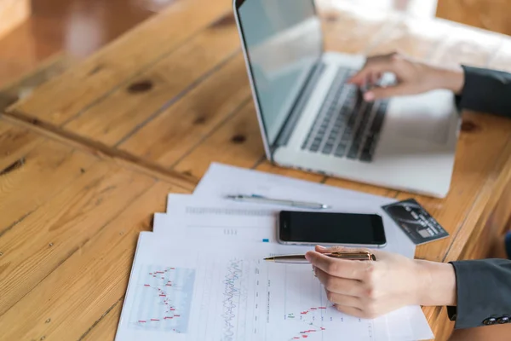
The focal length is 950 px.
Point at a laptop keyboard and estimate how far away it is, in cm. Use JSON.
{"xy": [347, 122], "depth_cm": 142.6}
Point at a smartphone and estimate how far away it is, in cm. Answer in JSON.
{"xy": [330, 228], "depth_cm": 123.6}
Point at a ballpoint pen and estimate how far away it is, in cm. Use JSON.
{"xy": [333, 255], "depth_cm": 115.4}
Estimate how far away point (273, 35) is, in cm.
138.4
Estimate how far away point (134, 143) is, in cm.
137.8
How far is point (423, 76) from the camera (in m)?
1.446
